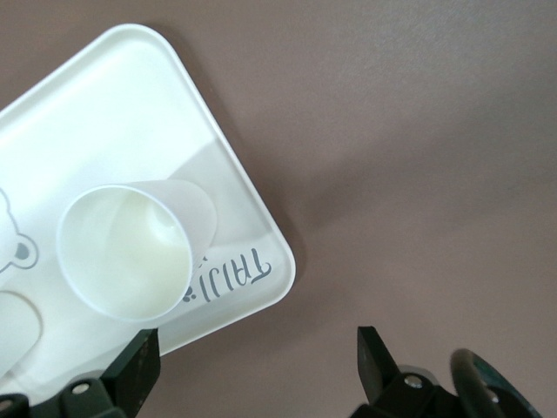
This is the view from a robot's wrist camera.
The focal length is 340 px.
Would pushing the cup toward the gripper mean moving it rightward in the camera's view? yes
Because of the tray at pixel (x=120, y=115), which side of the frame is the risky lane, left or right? left
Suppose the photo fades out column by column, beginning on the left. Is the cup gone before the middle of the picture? yes
